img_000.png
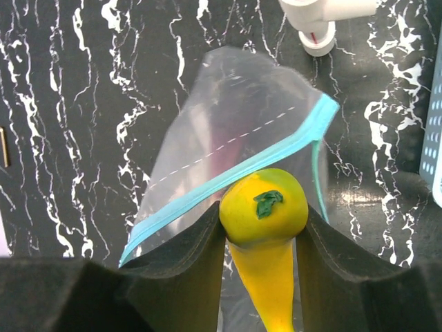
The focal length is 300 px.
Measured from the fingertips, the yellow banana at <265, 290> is 4.7 centimetres away.
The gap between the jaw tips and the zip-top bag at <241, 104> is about 23.1 centimetres.
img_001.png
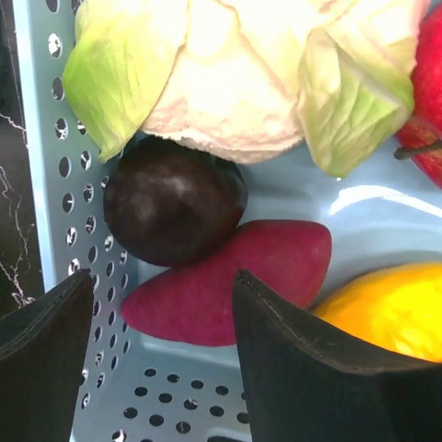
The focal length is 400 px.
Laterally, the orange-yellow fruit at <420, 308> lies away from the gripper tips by 10.6 centimetres right.
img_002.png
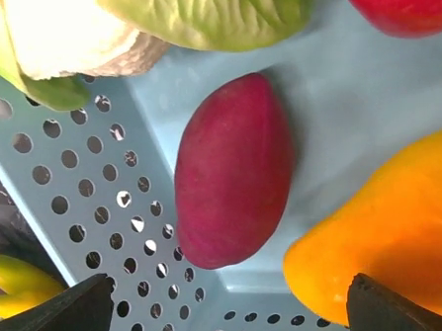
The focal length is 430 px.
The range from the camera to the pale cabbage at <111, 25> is 11.4 centimetres.
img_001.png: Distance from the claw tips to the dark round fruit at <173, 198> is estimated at 3.4 centimetres.
